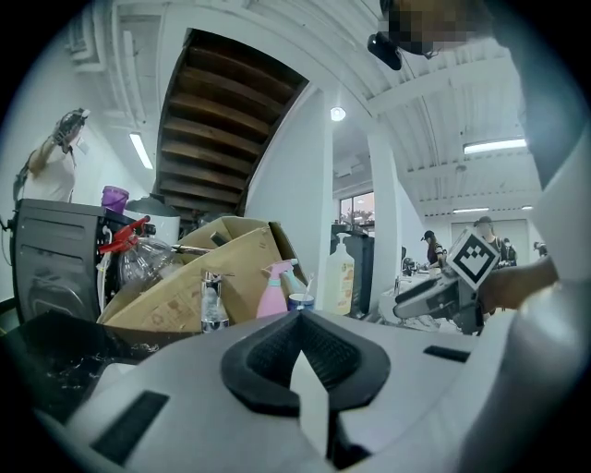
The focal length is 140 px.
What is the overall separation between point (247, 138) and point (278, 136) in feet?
1.444

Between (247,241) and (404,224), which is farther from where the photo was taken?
(404,224)

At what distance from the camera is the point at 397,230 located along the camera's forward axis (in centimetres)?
119.2

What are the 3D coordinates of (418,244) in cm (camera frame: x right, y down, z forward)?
(424.5, 25.0, 399.0)

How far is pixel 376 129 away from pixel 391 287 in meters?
1.854

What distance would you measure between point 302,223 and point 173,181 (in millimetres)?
1913

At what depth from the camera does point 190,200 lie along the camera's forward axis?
1.779 meters

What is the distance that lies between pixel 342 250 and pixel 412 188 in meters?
3.736

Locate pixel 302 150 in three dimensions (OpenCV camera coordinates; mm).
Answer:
(42, -788, 1138)

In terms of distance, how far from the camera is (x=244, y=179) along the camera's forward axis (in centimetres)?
187.2

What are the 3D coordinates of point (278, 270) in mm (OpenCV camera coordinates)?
(-47, 81, 335)

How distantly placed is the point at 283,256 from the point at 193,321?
0.290 meters

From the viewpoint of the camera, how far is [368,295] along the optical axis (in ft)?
4.616

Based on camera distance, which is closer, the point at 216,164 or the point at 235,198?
the point at 216,164

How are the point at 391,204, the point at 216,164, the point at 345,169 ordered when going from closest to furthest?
the point at 391,204, the point at 216,164, the point at 345,169

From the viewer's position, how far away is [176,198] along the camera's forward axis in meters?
1.646

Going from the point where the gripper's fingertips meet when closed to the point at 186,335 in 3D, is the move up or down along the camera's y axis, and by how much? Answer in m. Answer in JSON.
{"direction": "down", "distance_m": 0.187}

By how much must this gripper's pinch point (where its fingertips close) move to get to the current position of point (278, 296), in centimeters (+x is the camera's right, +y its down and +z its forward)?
(-5.5, 9.1, 21.4)

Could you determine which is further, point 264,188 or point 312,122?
point 264,188

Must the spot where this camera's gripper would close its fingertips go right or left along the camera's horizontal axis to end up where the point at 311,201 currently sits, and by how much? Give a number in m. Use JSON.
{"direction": "right", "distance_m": 0.090}

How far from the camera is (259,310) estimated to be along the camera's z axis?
307 millimetres

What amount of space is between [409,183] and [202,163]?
3.990 meters

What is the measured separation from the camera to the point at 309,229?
93.8 cm

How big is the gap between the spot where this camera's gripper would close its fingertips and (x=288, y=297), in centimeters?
32.5

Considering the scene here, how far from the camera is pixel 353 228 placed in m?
1.096

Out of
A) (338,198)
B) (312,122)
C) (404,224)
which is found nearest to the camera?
(312,122)

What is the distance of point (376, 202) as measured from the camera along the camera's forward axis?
4.549ft
